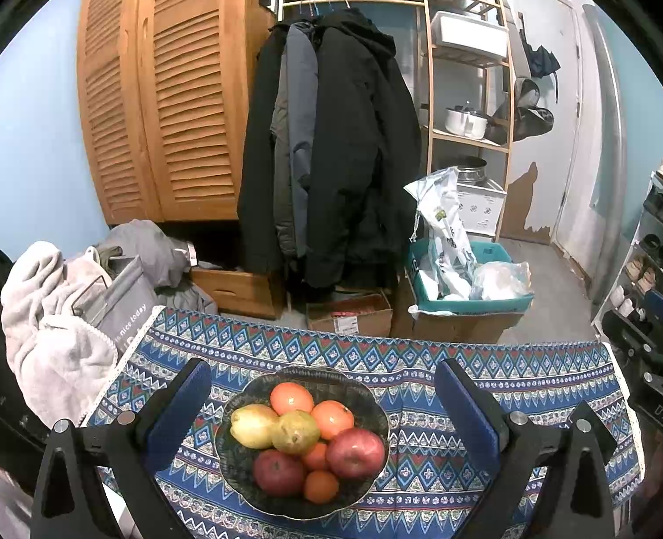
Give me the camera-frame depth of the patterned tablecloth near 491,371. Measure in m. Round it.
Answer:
0.42 meters
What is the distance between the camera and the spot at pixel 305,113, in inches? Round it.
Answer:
21 inches
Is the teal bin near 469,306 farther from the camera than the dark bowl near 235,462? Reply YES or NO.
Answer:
YES
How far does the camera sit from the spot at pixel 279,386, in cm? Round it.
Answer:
37 centimeters
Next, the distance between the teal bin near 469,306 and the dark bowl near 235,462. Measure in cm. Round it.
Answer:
60 centimeters
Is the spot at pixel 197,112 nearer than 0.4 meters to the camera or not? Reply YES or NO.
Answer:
NO
